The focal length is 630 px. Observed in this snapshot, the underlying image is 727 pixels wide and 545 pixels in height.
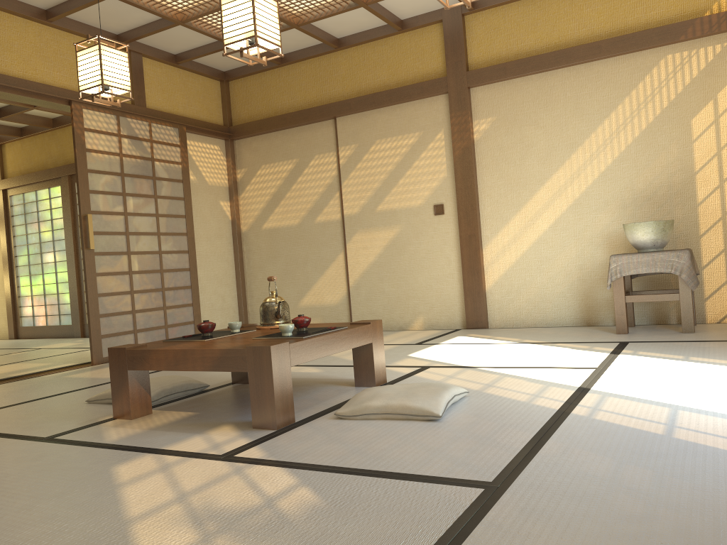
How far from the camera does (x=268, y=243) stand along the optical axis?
7.07 metres

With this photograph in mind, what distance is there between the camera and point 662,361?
3.45 metres

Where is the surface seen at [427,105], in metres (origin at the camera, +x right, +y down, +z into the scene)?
(0.62, -1.60, 6.04)

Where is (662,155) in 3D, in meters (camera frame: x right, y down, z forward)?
(2.41, -0.95, 5.07)

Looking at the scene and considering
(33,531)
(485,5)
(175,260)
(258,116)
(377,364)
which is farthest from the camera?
(258,116)

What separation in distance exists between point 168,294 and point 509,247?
10.8ft

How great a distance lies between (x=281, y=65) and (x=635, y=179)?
12.5 ft

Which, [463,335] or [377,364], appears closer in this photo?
[377,364]

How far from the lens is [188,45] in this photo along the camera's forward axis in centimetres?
626

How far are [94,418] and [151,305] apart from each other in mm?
2940

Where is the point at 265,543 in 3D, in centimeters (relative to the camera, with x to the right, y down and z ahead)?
(-23, 65, 151)

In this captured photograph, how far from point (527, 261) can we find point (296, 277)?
254cm

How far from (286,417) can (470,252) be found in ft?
11.5

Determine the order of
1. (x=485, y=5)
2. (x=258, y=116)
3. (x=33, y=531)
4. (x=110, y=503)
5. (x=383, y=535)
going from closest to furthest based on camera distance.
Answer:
1. (x=383, y=535)
2. (x=33, y=531)
3. (x=110, y=503)
4. (x=485, y=5)
5. (x=258, y=116)

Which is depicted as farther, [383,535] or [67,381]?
[67,381]

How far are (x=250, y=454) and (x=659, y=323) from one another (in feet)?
13.2

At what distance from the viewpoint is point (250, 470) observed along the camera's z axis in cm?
209

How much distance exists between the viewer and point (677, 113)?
500cm

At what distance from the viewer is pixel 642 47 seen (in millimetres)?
5041

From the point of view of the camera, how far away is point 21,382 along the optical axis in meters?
4.61

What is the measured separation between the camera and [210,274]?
6832mm

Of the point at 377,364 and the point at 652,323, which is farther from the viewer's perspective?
the point at 652,323

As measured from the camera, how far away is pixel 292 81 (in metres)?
6.78
